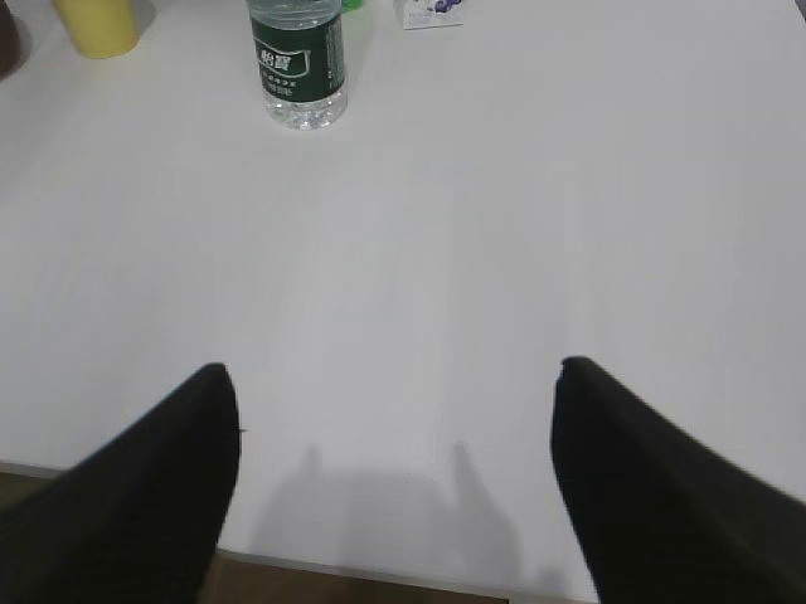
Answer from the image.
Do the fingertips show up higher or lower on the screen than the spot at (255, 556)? higher
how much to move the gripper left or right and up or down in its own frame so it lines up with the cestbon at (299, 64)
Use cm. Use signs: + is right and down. (-5.6, -3.6)
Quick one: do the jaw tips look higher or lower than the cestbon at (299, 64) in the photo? lower
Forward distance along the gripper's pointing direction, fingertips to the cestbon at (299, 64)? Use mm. 302
